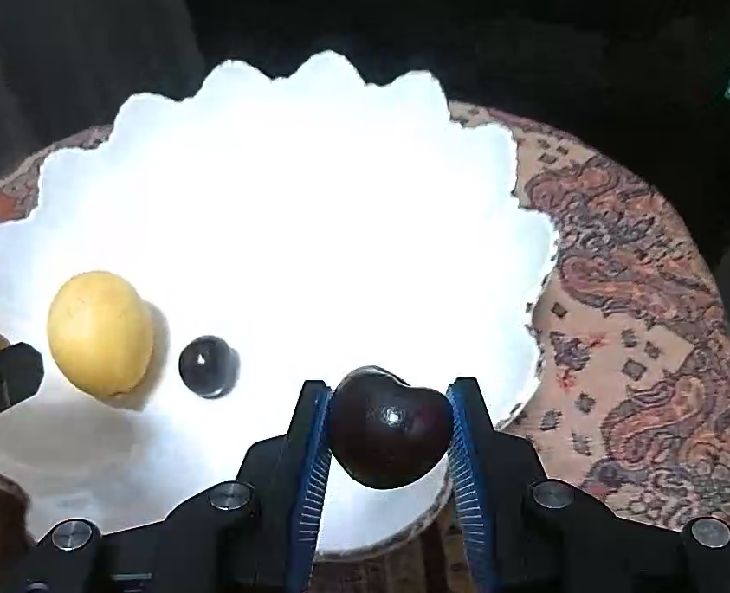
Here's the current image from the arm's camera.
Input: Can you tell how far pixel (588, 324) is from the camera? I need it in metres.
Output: 0.251 metres
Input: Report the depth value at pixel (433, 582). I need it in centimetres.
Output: 19.3 centimetres
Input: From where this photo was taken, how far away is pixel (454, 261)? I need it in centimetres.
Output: 25.2 centimetres
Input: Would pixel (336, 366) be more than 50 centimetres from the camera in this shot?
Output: no
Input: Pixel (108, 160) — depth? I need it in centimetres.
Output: 28.9 centimetres
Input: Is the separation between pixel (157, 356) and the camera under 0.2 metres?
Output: no
